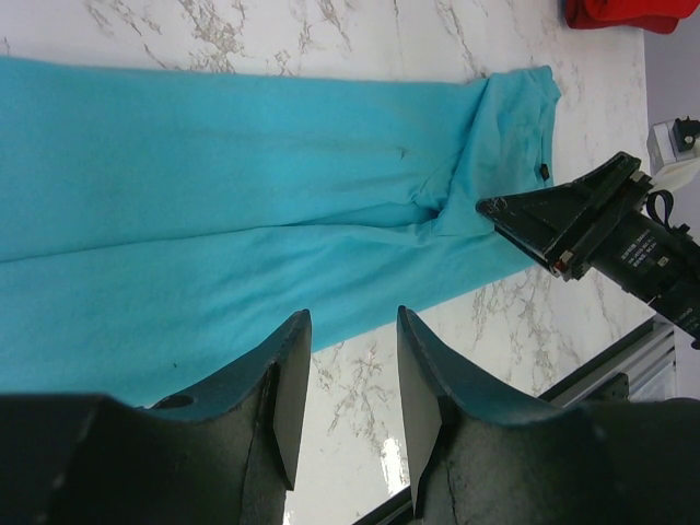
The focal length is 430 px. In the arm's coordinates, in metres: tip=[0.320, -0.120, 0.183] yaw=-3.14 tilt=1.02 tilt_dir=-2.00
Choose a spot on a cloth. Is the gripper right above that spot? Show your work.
Cloth: pixel (183, 208)
Going straight down, the gripper lands at: (214, 293)
Gap right in the picture ≈ -0.020 m
Gap up in the picture ≈ 0.056 m
Picture right, in the arm's axes = (cos(yaw), sin(yaw)) = (cos(-3.14), sin(-3.14)) = (-1.000, -0.002)
Picture up, in the arm's axes = (-sin(yaw), cos(yaw)) = (0.002, -1.000)
Move = gap right × picture right + gap up × picture up = -0.020 × (-1.000, -0.002) + 0.056 × (0.002, -1.000) = (0.020, -0.056) m
New position = tip + move = (0.320, -0.120) + (0.020, -0.056) = (0.340, -0.176) m
Distance to move = √(0.020² + (-0.056)²) = 0.059 m
Lined up (within 0.02 m)? 0.059 ≥ 0.02, so no
